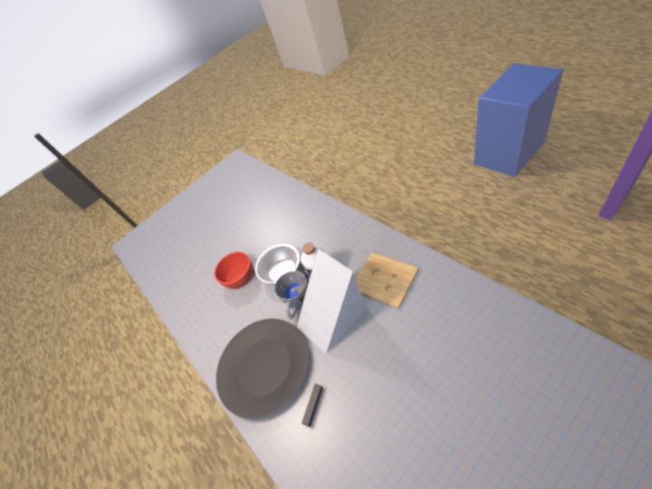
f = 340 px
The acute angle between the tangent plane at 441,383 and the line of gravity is 90 degrees.
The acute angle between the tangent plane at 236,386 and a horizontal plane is 17 degrees.
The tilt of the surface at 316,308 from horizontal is 48 degrees.
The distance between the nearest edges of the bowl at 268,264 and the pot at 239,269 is 1.5 centimeters.
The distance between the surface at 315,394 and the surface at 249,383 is 17.1 centimeters.
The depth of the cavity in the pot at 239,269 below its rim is 4.4 centimeters.
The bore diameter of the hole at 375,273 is 2.4 centimeters.
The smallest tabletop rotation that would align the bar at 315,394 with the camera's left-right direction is 70 degrees.
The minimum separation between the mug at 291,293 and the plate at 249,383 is 1.1 centimeters.
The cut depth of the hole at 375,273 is 0.5 centimeters.
